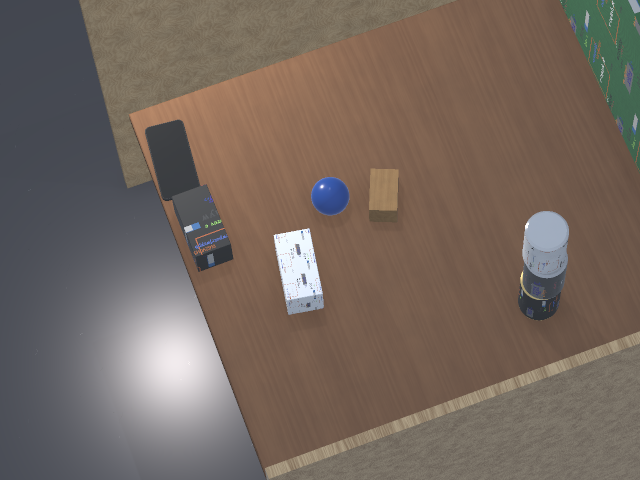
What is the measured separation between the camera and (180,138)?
15.392ft

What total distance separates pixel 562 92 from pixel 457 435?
73.4 centimetres

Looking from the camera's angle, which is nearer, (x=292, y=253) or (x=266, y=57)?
(x=292, y=253)

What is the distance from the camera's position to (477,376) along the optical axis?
14.777 feet

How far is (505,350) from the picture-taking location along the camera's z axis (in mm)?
4521

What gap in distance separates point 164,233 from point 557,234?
5.053ft

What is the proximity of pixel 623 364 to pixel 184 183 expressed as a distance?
89.0cm

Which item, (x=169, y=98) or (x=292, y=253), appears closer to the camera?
(x=292, y=253)

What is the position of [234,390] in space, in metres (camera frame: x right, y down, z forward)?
(-0.152, 0.268, 4.508)

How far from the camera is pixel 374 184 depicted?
4.59 m

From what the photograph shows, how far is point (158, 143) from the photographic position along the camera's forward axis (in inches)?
184.61

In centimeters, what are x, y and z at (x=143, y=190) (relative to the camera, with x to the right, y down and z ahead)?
(-39.4, -11.0, 563.7)

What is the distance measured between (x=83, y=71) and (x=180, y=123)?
3.611ft

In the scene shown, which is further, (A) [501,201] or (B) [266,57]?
(B) [266,57]

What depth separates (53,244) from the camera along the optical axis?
18.354 feet

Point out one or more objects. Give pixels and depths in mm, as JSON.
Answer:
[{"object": "phone", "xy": [172, 158], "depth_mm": 4677}]

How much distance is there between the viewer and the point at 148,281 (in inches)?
218.64

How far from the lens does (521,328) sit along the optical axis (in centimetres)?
453.6
